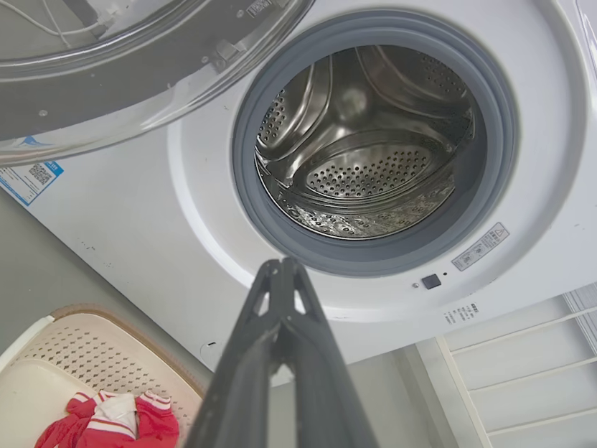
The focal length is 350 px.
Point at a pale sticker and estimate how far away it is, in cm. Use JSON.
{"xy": [496, 234], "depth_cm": 47.5}
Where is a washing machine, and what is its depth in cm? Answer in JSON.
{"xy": [473, 151], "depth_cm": 44.3}
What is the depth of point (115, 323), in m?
0.46
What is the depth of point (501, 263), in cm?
49.2
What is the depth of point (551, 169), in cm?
41.4
